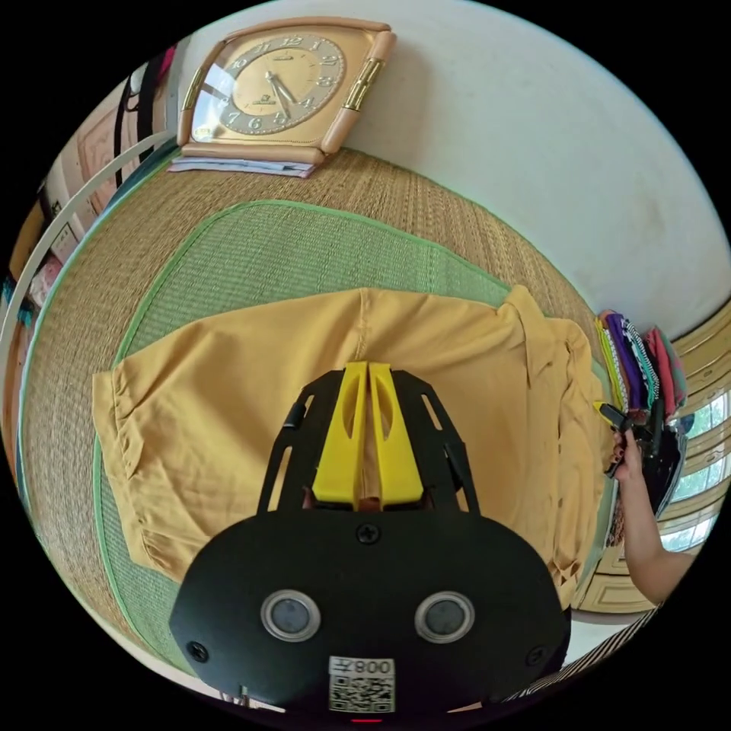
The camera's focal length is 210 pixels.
Depth comparison of point column 273, row 280 and point column 308, row 218: the farther is point column 308, row 218.
From the viewpoint of this photo, point column 399, row 298 is 18.8cm away.
Point column 497, row 449 is at a depth of 18.3cm.
